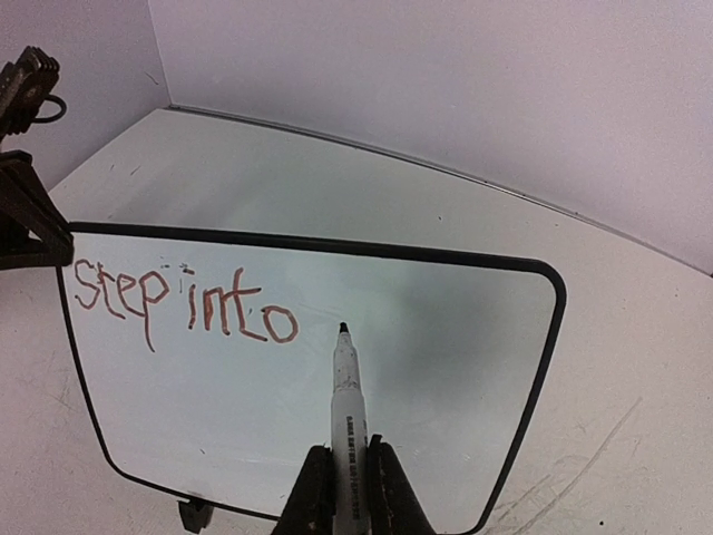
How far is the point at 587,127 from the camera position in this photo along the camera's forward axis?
0.42 metres

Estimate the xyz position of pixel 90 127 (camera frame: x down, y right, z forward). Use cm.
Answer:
(-27.7, -50.6, 60.6)

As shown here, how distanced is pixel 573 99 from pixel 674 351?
343 millimetres

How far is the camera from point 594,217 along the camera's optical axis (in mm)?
505

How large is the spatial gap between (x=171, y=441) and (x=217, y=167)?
43.7 centimetres

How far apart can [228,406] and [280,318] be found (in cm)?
7.1

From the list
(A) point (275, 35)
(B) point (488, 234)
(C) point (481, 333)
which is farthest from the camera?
(A) point (275, 35)

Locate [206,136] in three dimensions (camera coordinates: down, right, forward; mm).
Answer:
(-234, -250, 625)

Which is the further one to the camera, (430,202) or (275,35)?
(275,35)

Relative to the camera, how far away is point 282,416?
20.6 cm

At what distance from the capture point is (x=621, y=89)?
355mm

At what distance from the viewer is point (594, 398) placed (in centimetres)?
31.7

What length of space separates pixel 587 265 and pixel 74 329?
0.54 meters

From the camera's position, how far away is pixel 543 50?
14.91 inches

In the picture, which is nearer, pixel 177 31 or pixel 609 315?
pixel 609 315

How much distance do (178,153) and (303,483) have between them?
25.03 inches

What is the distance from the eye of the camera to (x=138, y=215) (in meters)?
0.49

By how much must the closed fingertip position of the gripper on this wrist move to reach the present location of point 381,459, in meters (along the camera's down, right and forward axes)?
(-0.008, 0.006, -0.015)

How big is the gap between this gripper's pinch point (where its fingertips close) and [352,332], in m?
0.09

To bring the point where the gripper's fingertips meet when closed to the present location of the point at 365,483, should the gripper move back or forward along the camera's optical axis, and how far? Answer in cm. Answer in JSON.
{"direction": "back", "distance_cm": 1.7}

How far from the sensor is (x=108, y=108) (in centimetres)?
62.8

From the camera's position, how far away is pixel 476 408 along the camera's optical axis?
0.630 feet

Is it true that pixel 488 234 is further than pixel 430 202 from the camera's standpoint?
No

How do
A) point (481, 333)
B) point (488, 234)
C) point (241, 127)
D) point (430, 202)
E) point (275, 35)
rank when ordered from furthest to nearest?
point (241, 127)
point (275, 35)
point (430, 202)
point (488, 234)
point (481, 333)

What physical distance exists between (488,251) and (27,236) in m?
0.46

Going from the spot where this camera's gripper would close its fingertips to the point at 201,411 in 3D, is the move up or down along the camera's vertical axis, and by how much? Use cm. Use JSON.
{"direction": "down", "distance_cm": 3.7}

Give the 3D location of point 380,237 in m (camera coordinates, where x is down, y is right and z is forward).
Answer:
(-0.036, 0.040, 0.457)
